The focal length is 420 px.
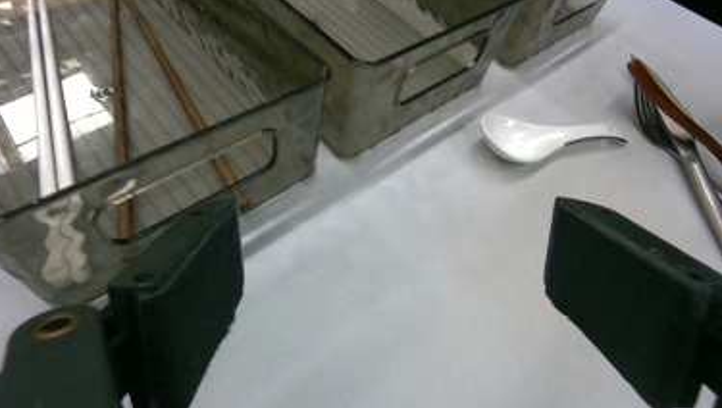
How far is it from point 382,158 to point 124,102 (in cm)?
16.9

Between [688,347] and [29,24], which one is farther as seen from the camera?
[29,24]

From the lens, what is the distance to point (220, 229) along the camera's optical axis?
0.083 metres

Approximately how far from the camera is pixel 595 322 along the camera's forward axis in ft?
0.272

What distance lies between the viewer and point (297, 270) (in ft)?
0.728

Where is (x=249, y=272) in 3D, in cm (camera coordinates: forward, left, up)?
(21.7, 5.8, -3.5)

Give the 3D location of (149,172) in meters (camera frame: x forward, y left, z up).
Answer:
(0.161, 0.082, 0.012)

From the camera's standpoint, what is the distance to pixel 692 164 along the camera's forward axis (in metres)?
0.306

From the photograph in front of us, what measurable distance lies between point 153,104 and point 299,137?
11.9 cm

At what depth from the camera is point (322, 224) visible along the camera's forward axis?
0.787 feet

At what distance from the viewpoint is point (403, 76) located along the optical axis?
0.233 metres

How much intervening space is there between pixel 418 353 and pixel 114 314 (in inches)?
6.62

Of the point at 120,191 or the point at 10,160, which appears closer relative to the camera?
the point at 120,191

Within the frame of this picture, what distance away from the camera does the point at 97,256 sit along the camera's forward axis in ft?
0.571

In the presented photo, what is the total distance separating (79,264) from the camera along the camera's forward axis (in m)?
0.171

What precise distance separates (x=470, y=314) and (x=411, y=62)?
14.0 centimetres

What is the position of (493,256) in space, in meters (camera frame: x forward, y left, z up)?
(0.245, -0.078, -0.031)

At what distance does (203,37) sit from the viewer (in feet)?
0.968

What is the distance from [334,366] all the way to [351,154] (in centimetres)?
12.6

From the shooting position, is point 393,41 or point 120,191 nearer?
point 120,191

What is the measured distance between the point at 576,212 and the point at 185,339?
0.257 ft

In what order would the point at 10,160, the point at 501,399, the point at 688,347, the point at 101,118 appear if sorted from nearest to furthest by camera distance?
the point at 688,347
the point at 501,399
the point at 10,160
the point at 101,118

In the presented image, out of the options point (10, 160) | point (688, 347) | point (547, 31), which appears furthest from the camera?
point (547, 31)
